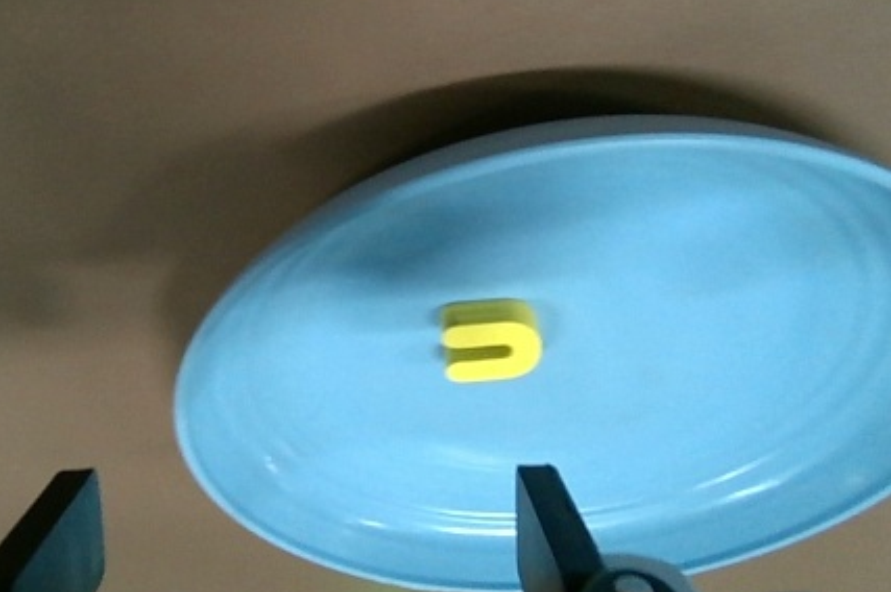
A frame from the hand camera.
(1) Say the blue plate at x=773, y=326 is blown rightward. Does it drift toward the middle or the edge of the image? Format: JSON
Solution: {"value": "the edge"}
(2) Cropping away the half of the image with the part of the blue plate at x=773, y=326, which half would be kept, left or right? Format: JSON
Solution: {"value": "left"}
